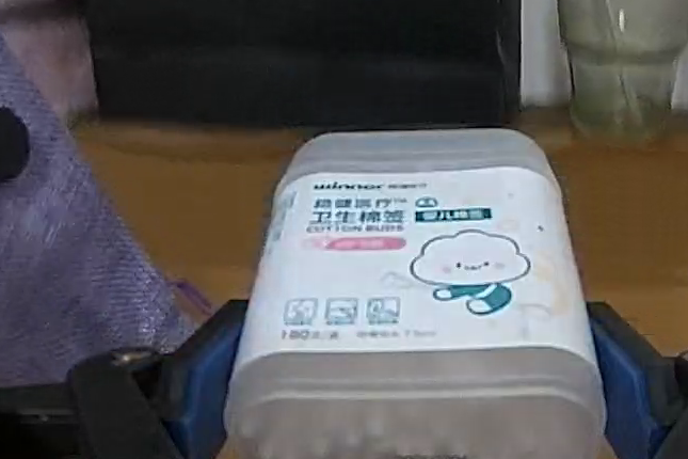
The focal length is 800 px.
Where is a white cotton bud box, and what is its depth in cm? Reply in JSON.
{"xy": [413, 375], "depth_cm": 10.0}
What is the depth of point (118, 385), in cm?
8.4
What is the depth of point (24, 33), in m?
0.49
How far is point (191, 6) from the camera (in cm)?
44.4
